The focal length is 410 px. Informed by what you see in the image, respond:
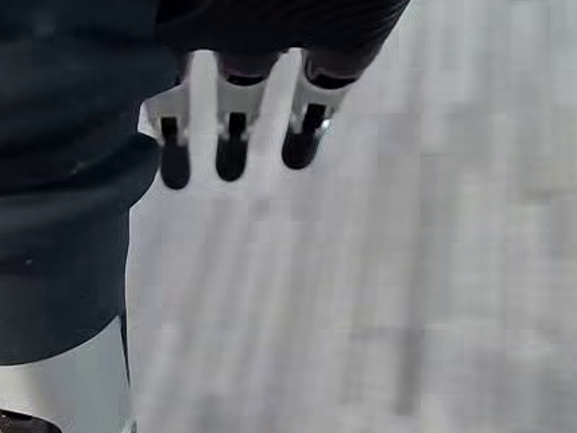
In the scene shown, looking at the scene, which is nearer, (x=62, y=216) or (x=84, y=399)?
(x=62, y=216)

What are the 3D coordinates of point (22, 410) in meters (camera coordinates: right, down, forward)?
(-0.043, 0.031, 0.059)

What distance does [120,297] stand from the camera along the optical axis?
6.2 cm

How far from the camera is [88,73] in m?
0.04

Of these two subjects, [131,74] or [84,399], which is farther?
[84,399]

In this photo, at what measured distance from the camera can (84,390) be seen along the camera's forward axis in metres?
0.06

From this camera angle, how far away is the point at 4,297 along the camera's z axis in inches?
1.89

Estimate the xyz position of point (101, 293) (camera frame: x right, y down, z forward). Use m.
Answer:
(-0.028, 0.011, 0.057)

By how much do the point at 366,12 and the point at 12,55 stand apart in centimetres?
5.0

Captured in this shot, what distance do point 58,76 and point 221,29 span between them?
0.03m

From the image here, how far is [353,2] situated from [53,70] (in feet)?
0.15

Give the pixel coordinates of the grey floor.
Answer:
[463, 304]

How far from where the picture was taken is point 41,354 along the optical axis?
0.181 ft

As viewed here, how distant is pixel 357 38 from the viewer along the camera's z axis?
0.07 m

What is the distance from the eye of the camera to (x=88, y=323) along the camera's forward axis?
57 mm

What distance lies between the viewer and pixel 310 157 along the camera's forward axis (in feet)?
0.74
